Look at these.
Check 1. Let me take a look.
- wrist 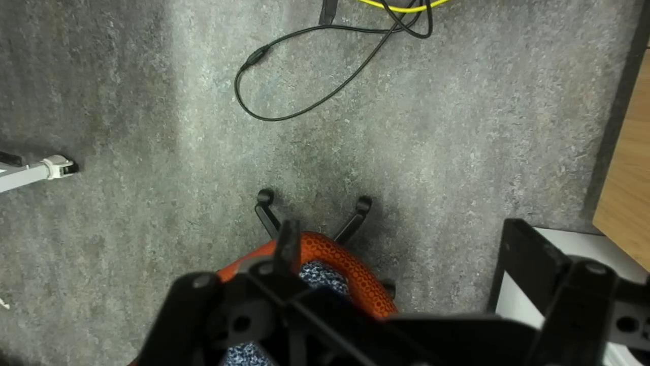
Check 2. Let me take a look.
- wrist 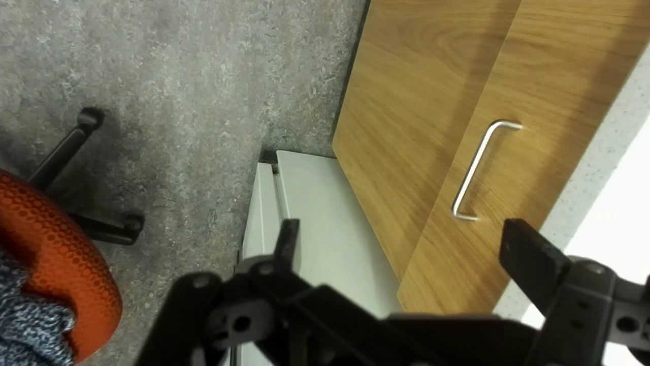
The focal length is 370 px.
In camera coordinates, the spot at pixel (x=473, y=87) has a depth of 17.6 in.
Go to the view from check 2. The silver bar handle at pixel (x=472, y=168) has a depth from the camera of 14.6 in.
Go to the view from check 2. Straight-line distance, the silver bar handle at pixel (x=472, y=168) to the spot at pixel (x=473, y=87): 5.1 in.
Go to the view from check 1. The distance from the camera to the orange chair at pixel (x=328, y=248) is 33.2 in.
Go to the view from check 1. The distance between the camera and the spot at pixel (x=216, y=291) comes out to 4.1 in.
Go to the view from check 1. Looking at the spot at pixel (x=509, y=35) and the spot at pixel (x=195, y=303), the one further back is the spot at pixel (x=509, y=35).
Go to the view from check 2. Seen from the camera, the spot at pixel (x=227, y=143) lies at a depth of 44.4 in.
